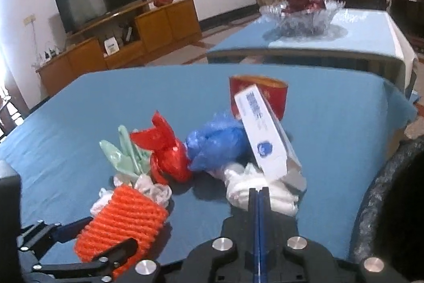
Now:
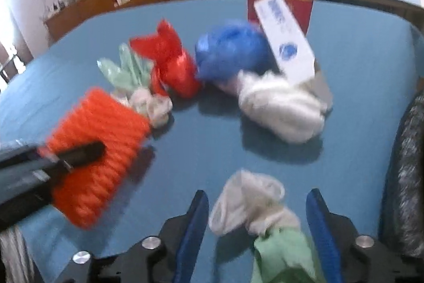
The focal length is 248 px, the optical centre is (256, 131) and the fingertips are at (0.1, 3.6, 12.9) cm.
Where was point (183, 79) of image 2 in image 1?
[178, 167]
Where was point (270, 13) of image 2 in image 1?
[249, 108]
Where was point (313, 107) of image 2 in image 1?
[287, 200]
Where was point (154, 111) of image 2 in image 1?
[157, 198]
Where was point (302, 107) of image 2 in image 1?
[278, 201]
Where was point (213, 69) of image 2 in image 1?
[202, 163]
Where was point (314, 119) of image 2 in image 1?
[289, 209]
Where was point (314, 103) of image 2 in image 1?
[288, 196]
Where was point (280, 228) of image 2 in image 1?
out of view
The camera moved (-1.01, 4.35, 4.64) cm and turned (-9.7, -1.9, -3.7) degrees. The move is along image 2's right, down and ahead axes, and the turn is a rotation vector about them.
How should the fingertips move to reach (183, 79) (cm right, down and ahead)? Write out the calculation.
In image 1: (178, 167)
Lens distortion: too large to triangulate
Depth ≈ 24.4 cm
Right of the camera ≈ -7.6 cm
Down from the camera ≈ -5.4 cm
Offset = (right, down, depth) - fingertips = (-7.6, -5.4, 24.4) - (0.1, 3.6, 12.9) = (-7.7, -9.0, 11.5) cm
Would closing now pinch that exact spot? no
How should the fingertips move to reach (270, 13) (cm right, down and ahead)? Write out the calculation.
In image 1: (249, 108)
Lens distortion: too large to triangulate
Depth ≈ 22.3 cm
Right of the camera ≈ 1.3 cm
Down from the camera ≈ -11.5 cm
Offset = (right, down, depth) - fingertips = (1.3, -11.5, 22.3) - (0.1, 3.6, 12.9) = (1.2, -15.1, 9.4) cm
Would closing now pinch that exact spot? no
